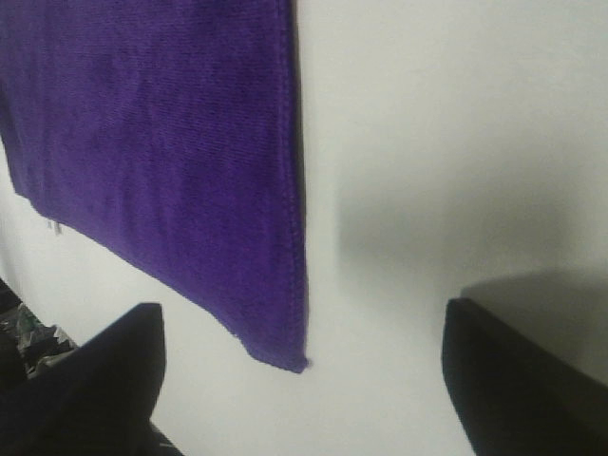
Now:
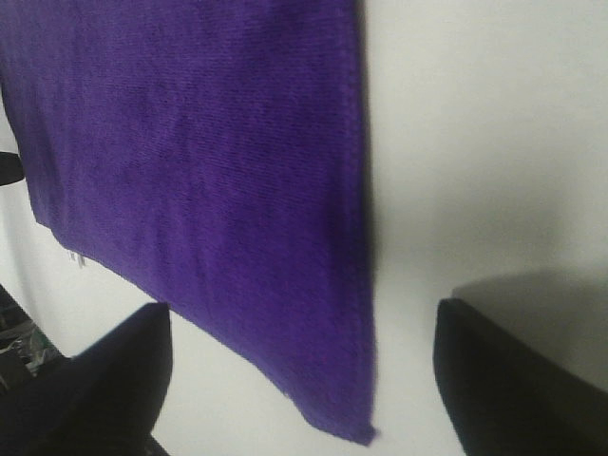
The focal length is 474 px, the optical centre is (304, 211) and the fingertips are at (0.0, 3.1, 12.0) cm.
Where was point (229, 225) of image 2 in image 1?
[185, 182]
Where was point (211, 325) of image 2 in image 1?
[172, 279]
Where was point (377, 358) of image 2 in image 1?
[309, 294]
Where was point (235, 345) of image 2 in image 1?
[193, 295]
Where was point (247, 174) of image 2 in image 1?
[200, 132]
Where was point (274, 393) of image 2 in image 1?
[225, 335]
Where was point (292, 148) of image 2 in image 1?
[236, 106]
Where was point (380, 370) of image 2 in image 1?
[311, 305]
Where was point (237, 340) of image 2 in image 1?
[194, 291]
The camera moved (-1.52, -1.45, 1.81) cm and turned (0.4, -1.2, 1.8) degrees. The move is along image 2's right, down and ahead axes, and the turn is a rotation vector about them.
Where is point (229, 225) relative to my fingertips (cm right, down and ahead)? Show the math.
Match in image 1: (185, 182)
Lens distortion: small
Without the rotation = (185, 182) rotated by (-0.4, 1.2, -1.8) degrees = (195, 189)
Shift in y = 189 - 225 = -36 px
Pixels from centre = 189 - 211 = -22 px
Depth = (focal length * move down - pixels from centre * move ahead) / shift = (474 * (-1.45) - (-22) * 1.81) / (-36) = (-687.3 - (-39.82)) / (-36) = -647.48 / (-36) = 18.0 cm
Right of the camera = (x - centre x) * depth / focal length = (229 - 304) * 18.0 / 474 = -2.8 cm
Down from the camera = (y - centre y) * depth / focal length = (225 - 211) * 18.0 / 474 = 0.5 cm
From the fingertips = (right, down, depth) - fingertips = (-2.8, 0.5, 18.0) - (0.0, 3.1, 12.0) = (-2.8, -2.6, 6.0) cm
Would the fingertips close on that exact spot? no
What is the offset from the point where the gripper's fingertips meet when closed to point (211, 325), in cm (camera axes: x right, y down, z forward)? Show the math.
Match in image 1: (172, 279)
Lens distortion: small
Without the rotation = (172, 279) rotated by (-0.4, 1.2, -1.8) degrees = (185, 286)
Shift in y = 286 - 325 = -39 px
Pixels from centre = 286 - 211 = 75 px
Depth = (focal length * move down - pixels from centre * move ahead) / shift = (474 * (-1.45) - 75 * 1.81) / (-39) = (-687.3 - 135.75) / (-39) = -823.05 / (-39) = 21.1 cm
Right of the camera = (x - centre x) * depth / focal length = (211 - 304) * 21.1 / 474 = -4.1 cm
Down from the camera = (y - centre y) * depth / focal length = (325 - 211) * 21.1 / 474 = 5.1 cm
From the fingertips = (right, down, depth) - fingertips = (-4.1, 5.1, 21.1) - (0.0, 3.1, 12.0) = (-4.1, 2.0, 9.1) cm
Would the fingertips close on that exact spot? no
